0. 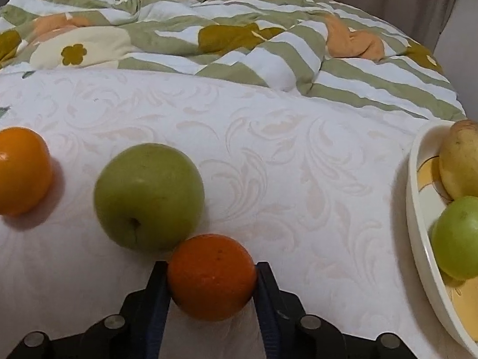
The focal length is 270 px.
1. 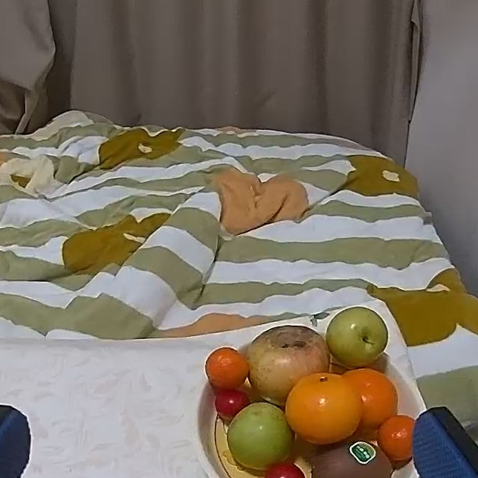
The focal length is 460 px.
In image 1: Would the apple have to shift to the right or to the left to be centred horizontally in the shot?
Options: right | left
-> left
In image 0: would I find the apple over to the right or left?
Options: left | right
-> left
